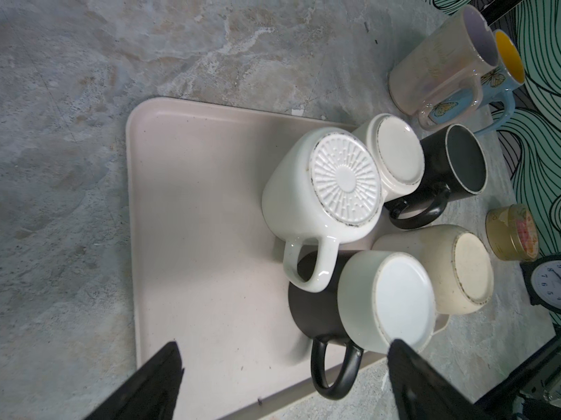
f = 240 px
How far is pixel 105,159 located from the small jar at 513,233 in mm? No need to be exact. Number only.
595

If you stretched a string from pixel 429,197 straight to pixel 554,18, how long would it be in mm? No need to be exact. Number only.
631

How far back from the lens is the small jar at 513,233 in mm? No need to be exact. Number only.
406

In this picture, how far from the camera is pixel 554,18 in mm? No need to be exact. Number only.
526

In terms of depth, which comes first from the camera: pixel 547,313 or pixel 429,197?
pixel 429,197

pixel 105,159 further from lens than pixel 59,273
Write 1 for yes and 0 for no.
1

Camera-to-pixel 99,333 range in mm? No need to be exact. Number only.
171

Compute the depth of pixel 48,32 in camera coordinates. Use mm. No need to be exact. Number only.
201

